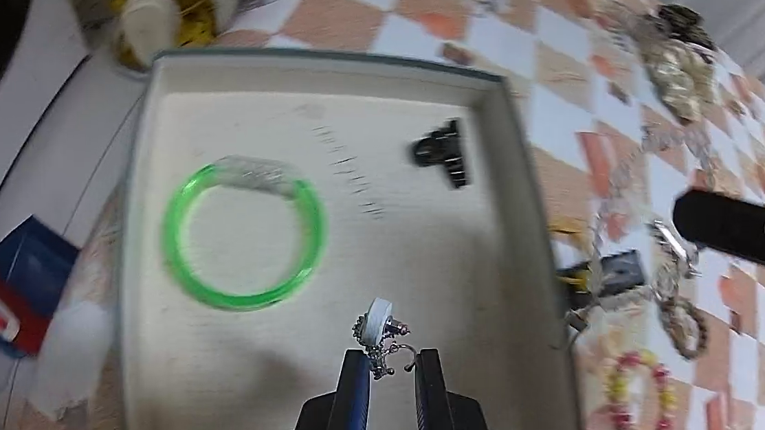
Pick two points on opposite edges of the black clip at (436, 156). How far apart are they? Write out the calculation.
Real size ≈ 2.8 cm
Opposite edges: (413, 160), (461, 152)
Apparent size = √((461 - 413)² + (160 - 152)²) = 49 px
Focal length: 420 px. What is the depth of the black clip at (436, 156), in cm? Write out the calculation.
Depth = focal length · real size / apparent size = 420 · 2.8 / 49 = 24.0 cm
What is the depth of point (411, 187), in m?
0.236
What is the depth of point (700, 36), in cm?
38.9
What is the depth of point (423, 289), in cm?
22.0
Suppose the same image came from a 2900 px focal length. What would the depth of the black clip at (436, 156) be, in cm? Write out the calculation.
Depth = focal length · real size / apparent size = 2900 · 2.8 / 49 = 165.7 cm
